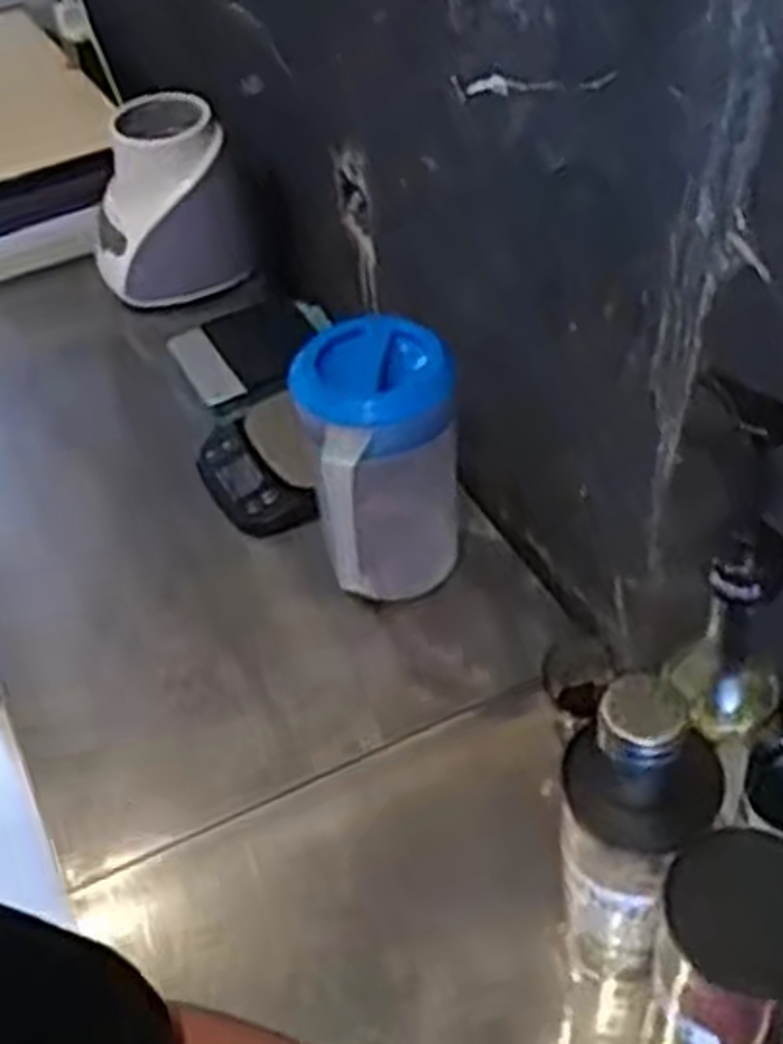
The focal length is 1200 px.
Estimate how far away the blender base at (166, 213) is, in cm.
135.0
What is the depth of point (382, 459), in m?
0.924
